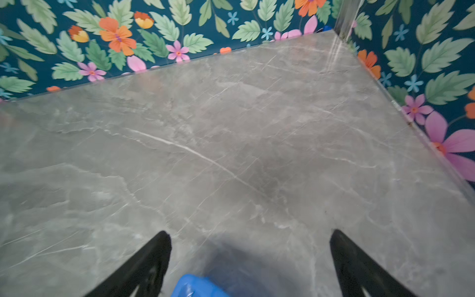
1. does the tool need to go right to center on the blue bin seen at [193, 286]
No
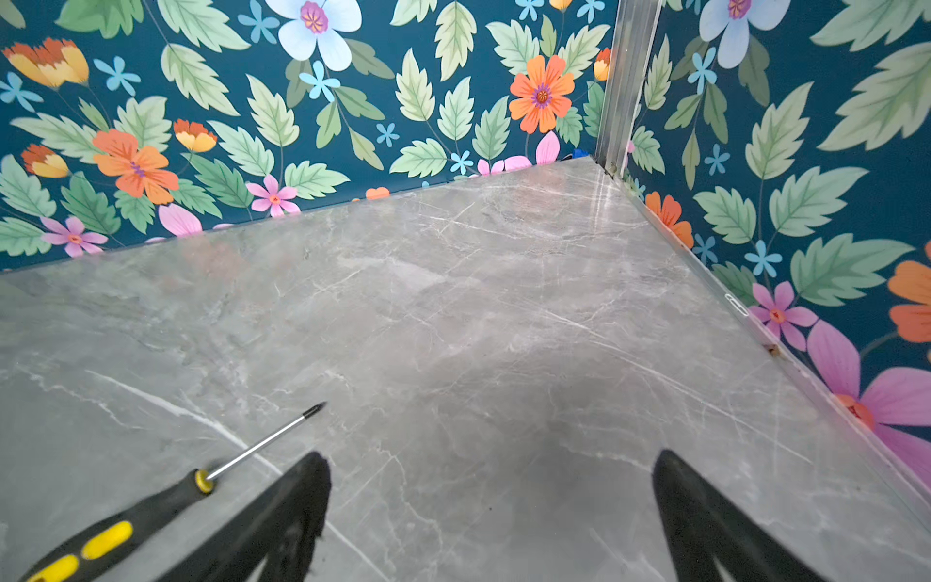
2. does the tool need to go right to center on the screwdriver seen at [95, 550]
No
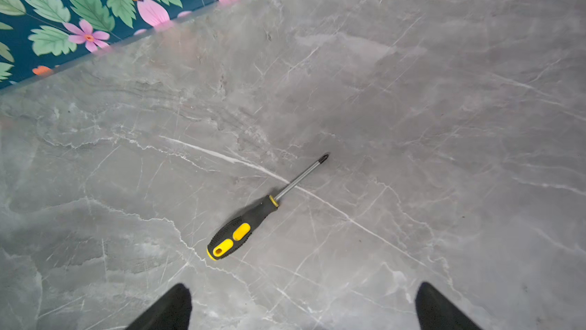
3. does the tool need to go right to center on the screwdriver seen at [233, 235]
No
